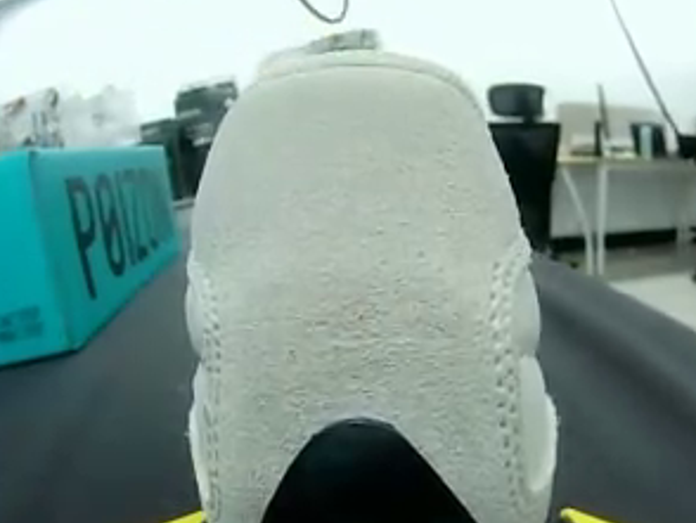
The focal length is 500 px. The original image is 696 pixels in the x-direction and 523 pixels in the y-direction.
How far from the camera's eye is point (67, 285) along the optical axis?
341 mm

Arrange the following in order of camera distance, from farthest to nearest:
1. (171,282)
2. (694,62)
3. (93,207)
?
(694,62), (171,282), (93,207)

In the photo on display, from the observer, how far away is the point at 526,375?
0.079 metres

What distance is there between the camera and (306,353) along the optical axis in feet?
0.253

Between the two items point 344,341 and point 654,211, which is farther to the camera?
point 654,211

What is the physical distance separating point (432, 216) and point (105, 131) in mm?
3093

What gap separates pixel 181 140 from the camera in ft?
8.826

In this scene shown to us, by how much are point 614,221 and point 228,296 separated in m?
3.898

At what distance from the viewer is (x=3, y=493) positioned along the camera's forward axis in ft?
0.545

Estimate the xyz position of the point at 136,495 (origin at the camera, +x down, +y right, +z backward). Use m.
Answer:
(0.085, -0.083, -0.164)

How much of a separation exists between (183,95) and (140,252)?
248.4 centimetres

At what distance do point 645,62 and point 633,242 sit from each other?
1.468 meters

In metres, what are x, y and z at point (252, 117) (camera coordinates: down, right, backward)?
(-0.026, -0.017, -0.087)

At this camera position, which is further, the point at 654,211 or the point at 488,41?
the point at 654,211

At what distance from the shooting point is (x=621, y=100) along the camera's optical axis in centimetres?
323.0

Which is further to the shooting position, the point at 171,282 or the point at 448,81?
the point at 171,282

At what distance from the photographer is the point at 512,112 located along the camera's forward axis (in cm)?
197.8

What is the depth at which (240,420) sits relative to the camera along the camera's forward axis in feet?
0.254

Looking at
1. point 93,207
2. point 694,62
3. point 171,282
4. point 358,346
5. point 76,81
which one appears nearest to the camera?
point 358,346

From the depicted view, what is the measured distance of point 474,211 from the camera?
8.1 centimetres

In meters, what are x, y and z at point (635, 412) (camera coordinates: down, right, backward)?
(0.059, 0.118, -0.174)
